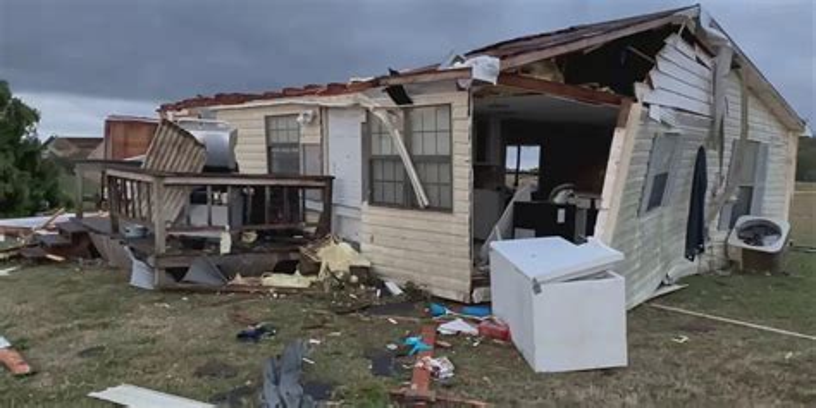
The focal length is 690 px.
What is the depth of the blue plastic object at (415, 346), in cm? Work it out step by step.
Edges: (405, 346), (431, 346)
True size ≈ 21.1 cm
Size in the image = 431 − 405 = 26 px
Depth = focal length × true size / size in the image = 690 × 21.1 / 26 = 560.0 cm
